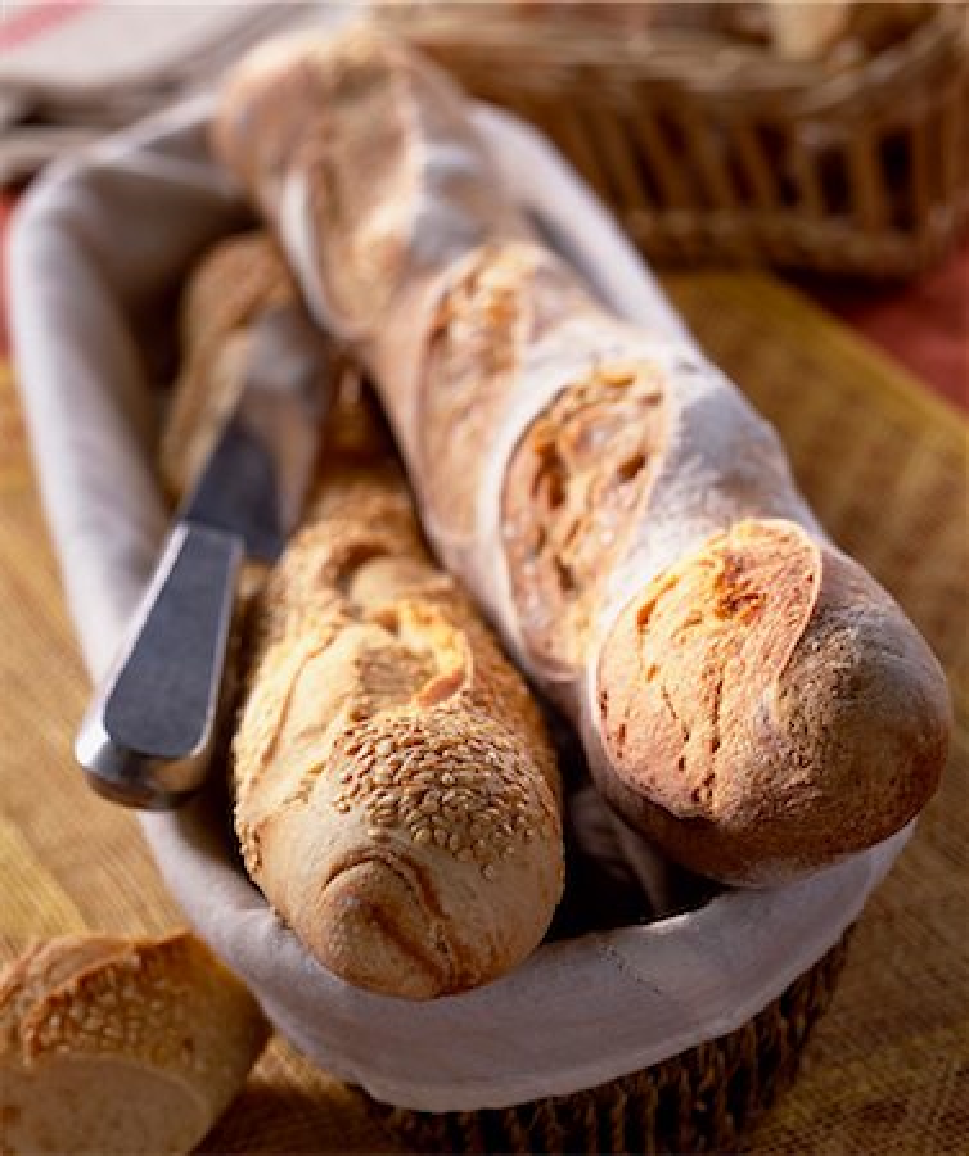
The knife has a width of 21 millimetres.
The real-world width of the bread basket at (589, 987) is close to 177 millimetres.
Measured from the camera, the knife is 818 millimetres away.
